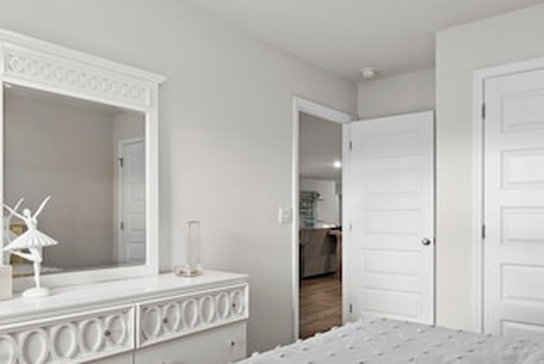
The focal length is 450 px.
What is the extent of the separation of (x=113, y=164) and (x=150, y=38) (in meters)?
0.78

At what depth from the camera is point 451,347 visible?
1544 millimetres

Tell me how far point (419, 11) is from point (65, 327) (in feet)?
8.73

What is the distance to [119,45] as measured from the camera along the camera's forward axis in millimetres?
2654

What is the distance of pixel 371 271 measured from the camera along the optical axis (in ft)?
13.4

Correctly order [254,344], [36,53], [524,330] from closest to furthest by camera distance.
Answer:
1. [36,53]
2. [524,330]
3. [254,344]

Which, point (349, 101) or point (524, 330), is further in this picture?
point (349, 101)

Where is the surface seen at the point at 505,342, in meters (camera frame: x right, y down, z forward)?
(0.89, 0.61, 1.59)

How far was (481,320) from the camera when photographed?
286 centimetres

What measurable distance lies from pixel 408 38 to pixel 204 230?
2.05 metres

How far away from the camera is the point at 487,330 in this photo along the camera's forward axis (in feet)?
9.34

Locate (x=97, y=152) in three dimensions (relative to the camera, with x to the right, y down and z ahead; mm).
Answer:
(-880, -143, 2509)

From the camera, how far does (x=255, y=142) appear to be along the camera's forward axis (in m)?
3.42

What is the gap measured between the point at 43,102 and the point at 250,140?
4.63 feet

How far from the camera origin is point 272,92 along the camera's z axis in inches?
142

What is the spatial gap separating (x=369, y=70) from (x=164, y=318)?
2886 mm

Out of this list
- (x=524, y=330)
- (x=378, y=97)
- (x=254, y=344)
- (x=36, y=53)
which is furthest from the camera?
(x=378, y=97)

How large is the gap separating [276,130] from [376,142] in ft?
3.62

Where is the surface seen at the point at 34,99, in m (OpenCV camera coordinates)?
(-1.07, -0.37, 2.29)

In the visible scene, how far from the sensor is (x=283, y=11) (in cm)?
304

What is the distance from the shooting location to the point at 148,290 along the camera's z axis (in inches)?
84.3

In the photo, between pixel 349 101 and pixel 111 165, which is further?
pixel 349 101

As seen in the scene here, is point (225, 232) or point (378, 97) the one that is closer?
point (225, 232)
